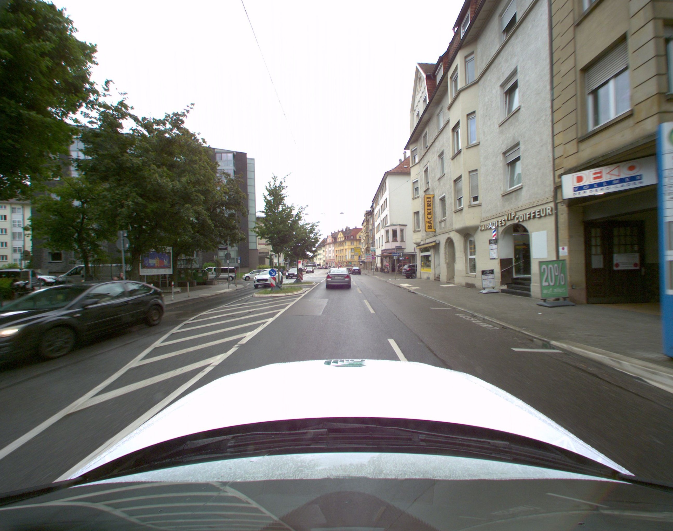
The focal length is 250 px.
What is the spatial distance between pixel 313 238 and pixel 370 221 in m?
46.7

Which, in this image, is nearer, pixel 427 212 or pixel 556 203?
pixel 556 203

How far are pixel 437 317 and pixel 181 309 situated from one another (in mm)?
10240

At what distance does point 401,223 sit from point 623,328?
3540 centimetres

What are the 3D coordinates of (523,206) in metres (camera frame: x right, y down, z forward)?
(7.53, -2.34, 10.42)

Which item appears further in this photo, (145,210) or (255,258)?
(255,258)

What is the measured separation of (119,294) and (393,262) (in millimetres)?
44250

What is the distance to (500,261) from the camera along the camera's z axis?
1206 centimetres

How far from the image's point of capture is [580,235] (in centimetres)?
840

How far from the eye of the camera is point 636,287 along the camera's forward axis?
328 inches

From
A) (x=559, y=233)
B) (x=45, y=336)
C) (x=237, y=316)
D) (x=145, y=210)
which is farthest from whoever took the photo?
(x=145, y=210)

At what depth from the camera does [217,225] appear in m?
21.0

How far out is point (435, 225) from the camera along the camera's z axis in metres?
20.4

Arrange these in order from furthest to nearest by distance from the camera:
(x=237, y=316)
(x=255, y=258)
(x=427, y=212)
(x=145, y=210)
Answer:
(x=255, y=258) > (x=427, y=212) > (x=145, y=210) > (x=237, y=316)

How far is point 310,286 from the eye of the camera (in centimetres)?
1876

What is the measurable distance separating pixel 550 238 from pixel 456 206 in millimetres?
6838

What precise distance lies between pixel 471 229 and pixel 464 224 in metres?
0.46

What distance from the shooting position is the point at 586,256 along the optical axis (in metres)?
8.46

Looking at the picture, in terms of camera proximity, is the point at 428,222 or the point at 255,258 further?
the point at 255,258

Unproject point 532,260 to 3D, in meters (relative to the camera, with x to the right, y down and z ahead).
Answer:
(7.61, -0.13, 10.00)

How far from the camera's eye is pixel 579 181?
22.8 feet

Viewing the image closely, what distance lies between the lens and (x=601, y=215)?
25.7 feet

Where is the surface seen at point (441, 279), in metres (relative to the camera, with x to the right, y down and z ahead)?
(7.78, 1.16, 19.48)
